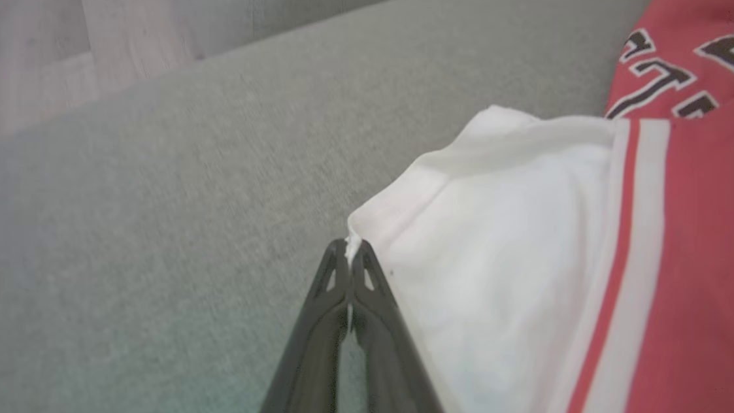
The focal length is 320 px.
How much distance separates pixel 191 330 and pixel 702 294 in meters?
0.163

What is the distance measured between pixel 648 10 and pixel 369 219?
211 mm

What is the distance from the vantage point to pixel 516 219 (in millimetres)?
117

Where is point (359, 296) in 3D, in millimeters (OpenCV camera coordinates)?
(-2, 23, 79)

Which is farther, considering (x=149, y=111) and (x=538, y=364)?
(x=149, y=111)

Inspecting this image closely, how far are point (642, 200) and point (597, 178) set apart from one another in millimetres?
17

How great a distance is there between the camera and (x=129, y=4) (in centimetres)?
86.8

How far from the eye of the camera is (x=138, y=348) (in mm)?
103

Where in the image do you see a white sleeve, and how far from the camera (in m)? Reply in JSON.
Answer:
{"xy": [504, 248], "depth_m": 0.111}

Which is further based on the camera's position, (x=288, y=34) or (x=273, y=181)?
(x=288, y=34)

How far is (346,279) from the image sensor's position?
0.084 meters

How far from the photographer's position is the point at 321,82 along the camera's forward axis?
7.11 inches

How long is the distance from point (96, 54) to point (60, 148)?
2.839 feet

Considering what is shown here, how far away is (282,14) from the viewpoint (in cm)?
33.9

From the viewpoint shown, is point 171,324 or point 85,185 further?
point 85,185

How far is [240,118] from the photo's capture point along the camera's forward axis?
0.537 ft

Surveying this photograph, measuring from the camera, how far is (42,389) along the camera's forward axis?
9.5 centimetres

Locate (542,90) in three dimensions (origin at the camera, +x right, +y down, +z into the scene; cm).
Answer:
(9.2, -6.1, 17.4)
